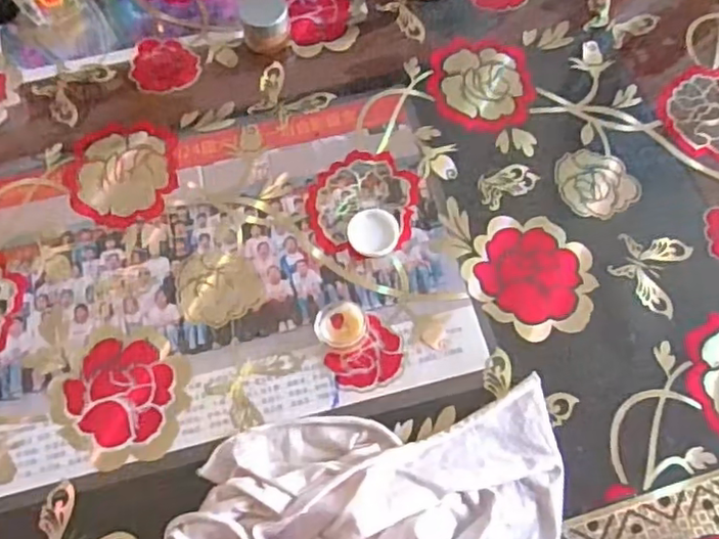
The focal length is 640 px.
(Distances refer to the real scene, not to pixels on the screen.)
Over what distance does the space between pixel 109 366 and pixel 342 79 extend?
0.796ft

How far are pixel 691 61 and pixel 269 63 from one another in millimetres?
298

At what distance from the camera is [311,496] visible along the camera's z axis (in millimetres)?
311

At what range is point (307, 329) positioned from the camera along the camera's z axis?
0.38 m

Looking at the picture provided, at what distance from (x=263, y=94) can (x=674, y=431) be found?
0.34 meters

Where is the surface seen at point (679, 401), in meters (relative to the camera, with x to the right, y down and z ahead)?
(0.179, 0.074, 0.349)

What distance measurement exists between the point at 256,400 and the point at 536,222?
0.20 meters

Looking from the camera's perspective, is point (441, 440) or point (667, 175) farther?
point (667, 175)

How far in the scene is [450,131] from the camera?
16.97 inches

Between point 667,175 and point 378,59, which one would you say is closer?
point 667,175

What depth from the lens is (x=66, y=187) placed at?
1.388 feet

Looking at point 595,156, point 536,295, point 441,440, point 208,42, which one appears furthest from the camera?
point 208,42

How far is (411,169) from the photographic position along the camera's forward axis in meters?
0.42

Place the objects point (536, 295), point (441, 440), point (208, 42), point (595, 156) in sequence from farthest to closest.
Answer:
point (208, 42) > point (595, 156) > point (536, 295) > point (441, 440)

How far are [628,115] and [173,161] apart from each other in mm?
305

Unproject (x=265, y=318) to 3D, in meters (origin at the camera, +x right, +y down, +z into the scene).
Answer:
(-0.055, 0.029, 0.381)

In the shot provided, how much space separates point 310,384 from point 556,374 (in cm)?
13.8

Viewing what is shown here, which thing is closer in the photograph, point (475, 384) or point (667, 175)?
point (475, 384)

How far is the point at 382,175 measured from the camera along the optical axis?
0.42 metres

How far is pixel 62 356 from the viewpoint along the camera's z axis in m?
0.38

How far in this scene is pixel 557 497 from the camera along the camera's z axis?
1.075 feet

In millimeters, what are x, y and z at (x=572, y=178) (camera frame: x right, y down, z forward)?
(138, -58, 414)

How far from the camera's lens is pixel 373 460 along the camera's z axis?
32.1cm
